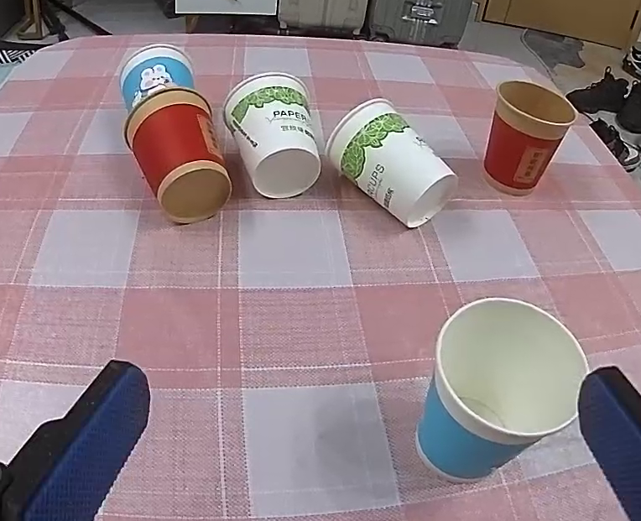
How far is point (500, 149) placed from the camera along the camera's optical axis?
42.1cm

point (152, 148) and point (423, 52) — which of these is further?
point (423, 52)

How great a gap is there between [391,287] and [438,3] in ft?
4.961

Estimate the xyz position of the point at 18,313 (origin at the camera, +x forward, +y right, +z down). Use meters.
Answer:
(0.305, -0.204, 0.039)

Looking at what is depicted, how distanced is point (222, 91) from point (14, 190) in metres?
0.239

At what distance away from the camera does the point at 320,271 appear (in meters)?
0.359

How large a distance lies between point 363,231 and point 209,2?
4.885 ft

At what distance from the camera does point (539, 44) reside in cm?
203.1

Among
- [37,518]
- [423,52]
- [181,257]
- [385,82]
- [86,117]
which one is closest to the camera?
[37,518]

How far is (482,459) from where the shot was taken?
226 millimetres

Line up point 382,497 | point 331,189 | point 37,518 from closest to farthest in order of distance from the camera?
point 37,518
point 382,497
point 331,189

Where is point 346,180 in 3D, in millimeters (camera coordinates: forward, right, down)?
(431, 22, -67)

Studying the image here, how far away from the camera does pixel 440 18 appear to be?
5.210 ft

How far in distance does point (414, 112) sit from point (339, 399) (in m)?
0.344

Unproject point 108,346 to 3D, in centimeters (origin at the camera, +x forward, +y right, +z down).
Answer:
(29.9, -13.2, 5.4)

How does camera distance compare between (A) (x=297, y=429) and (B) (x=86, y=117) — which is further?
(B) (x=86, y=117)

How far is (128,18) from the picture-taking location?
5.740ft

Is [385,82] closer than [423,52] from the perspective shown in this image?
Yes

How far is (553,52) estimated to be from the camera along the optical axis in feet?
6.497

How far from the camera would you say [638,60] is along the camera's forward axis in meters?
1.914

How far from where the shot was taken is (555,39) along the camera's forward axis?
6.944 feet

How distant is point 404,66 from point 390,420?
0.465 meters

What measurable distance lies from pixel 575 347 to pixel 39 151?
1.494ft
